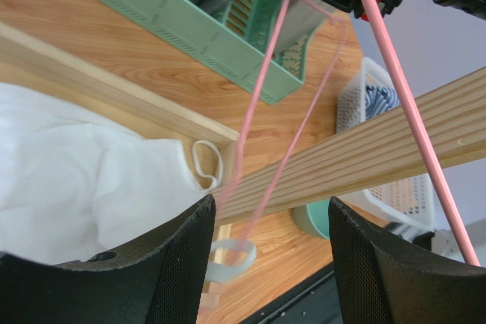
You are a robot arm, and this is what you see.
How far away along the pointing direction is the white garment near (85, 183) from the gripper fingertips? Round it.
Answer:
11 cm
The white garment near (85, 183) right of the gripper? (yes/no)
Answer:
no
